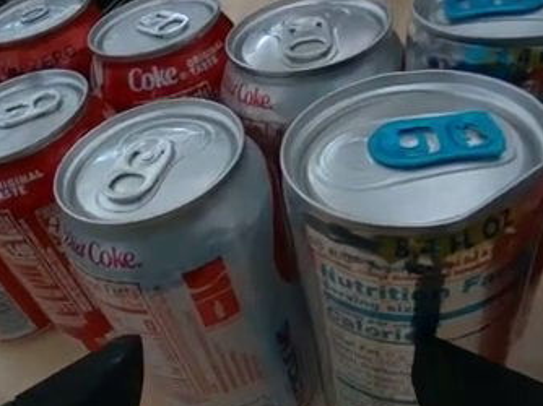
In image terms, which way, right or left, should the gripper shift to go from the slim blue-tabbed can at <425, 252> over to the silver Diet Coke can at <174, 259>?
left

Exchanging the slim blue-tabbed can at <425, 252> with the silver Diet Coke can at <174, 259>, does the silver Diet Coke can at <174, 259> travel toward the image's right or left side?
right

